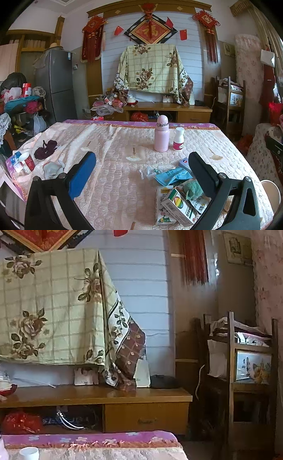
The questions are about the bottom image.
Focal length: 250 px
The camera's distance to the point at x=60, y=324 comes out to 1.6 metres.
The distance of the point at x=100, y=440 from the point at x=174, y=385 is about 1.1 metres.
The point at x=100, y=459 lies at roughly 0.6 metres from the camera.
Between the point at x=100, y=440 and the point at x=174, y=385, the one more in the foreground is the point at x=100, y=440.
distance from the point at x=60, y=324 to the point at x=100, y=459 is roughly 1.2 metres
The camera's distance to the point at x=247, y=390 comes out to 1.4 metres.
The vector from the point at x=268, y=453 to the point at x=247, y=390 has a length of 0.4 metres.
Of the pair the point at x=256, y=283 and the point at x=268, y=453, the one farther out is the point at x=256, y=283.
